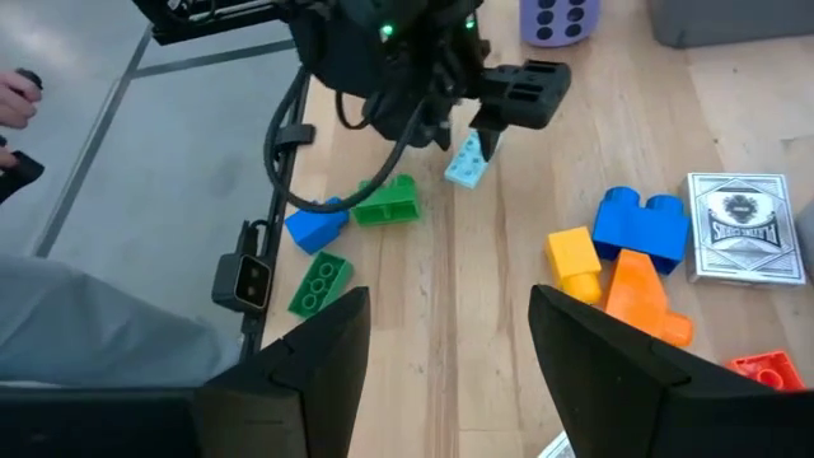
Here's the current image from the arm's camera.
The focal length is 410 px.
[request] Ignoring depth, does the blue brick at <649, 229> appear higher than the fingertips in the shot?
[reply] Yes.
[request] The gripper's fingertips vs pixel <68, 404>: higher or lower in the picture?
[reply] Higher.
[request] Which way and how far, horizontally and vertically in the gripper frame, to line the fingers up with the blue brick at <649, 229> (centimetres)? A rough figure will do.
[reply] Right by 17 centimetres and down by 5 centimetres.
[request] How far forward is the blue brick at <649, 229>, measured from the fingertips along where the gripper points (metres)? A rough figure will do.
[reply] 0.20 metres.
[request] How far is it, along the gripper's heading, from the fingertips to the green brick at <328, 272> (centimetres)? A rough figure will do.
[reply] 25 centimetres.
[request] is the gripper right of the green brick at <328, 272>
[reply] Yes.
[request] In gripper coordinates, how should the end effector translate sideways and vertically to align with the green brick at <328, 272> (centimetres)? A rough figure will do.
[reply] Left by 9 centimetres and down by 12 centimetres.
